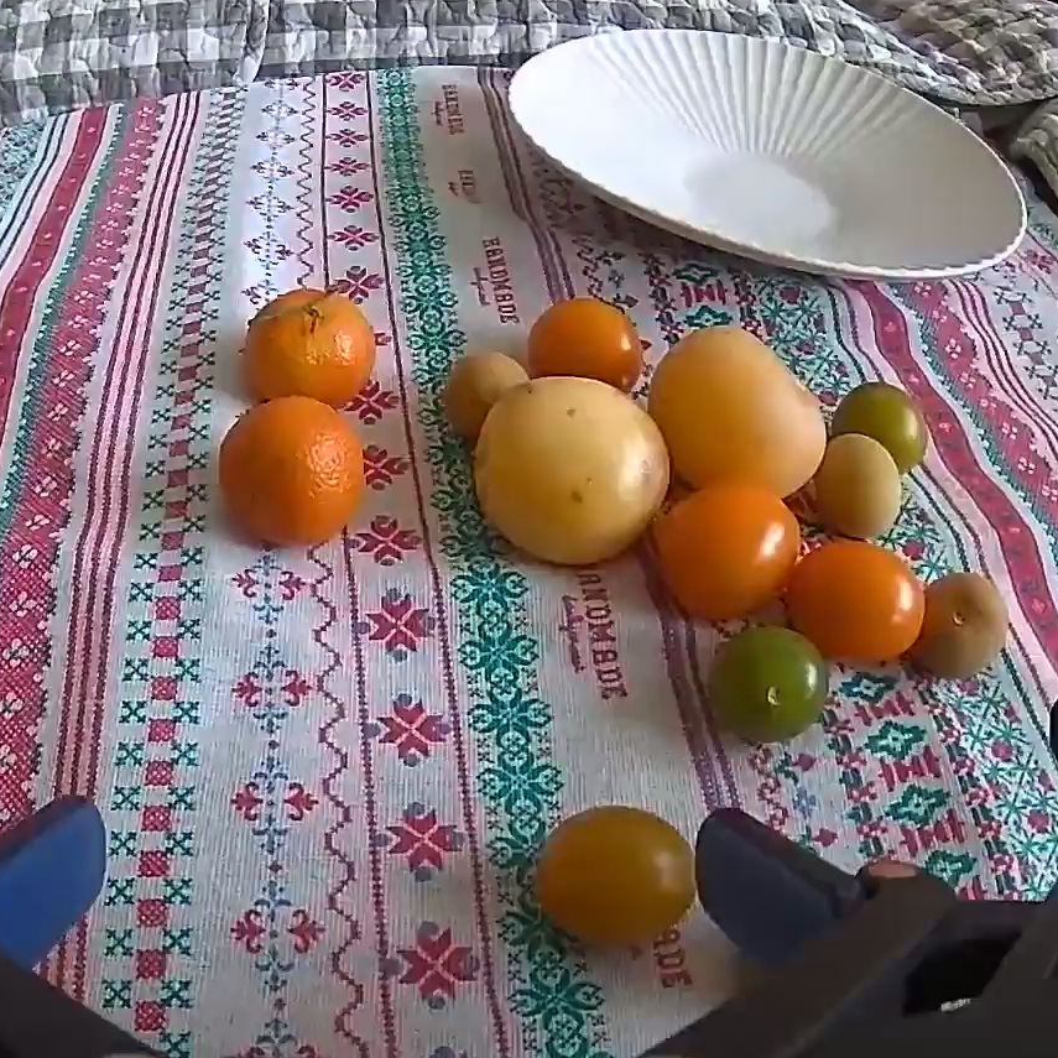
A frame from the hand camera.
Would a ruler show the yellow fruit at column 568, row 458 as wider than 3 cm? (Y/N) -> Y
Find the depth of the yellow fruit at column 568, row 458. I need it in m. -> 0.218 m
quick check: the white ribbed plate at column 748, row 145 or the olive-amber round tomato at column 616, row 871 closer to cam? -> the olive-amber round tomato
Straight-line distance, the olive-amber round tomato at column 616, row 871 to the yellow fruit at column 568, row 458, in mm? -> 99 mm
